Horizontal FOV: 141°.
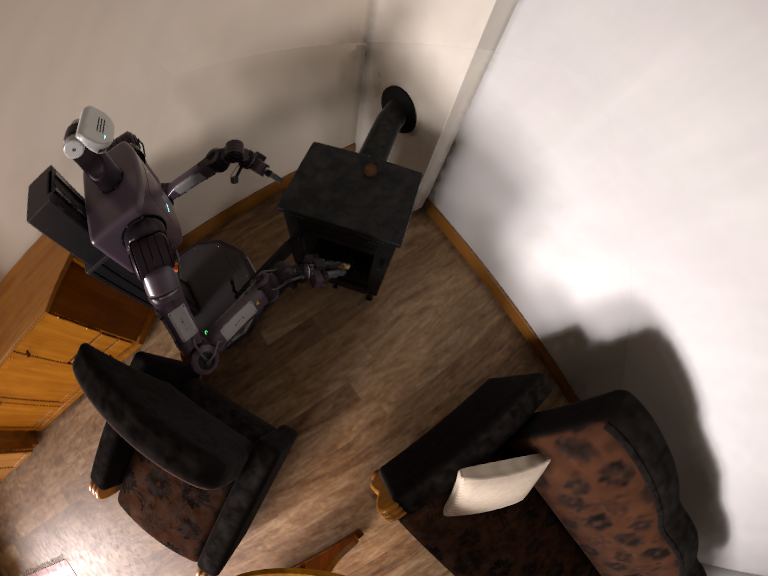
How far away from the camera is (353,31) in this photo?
105.2 centimetres

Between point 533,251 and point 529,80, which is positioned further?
point 533,251

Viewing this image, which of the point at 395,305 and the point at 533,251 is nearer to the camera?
the point at 533,251

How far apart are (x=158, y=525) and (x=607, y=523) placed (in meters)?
1.778

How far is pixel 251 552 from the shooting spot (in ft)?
3.655

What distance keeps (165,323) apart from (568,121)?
1.315 metres

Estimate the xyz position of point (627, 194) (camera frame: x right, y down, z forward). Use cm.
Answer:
(78.7, -30.2, 76.5)

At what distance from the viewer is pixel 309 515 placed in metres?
1.242

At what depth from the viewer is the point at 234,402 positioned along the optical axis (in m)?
1.294

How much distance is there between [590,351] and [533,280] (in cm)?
46.5

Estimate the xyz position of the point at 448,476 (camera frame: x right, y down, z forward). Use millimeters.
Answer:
(222, 649, 927)

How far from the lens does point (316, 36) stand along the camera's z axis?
3.215 ft

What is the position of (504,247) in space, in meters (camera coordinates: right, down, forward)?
(0.597, -0.201, 1.464)

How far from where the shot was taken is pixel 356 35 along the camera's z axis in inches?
42.62

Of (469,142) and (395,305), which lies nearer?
(469,142)

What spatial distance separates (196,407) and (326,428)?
667 mm

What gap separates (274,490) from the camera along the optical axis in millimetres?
1260

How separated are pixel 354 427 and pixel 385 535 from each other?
628mm

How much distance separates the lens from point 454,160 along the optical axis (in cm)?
140.1

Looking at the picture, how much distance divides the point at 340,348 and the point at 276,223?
0.800 meters

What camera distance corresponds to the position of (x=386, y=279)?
168.6 centimetres
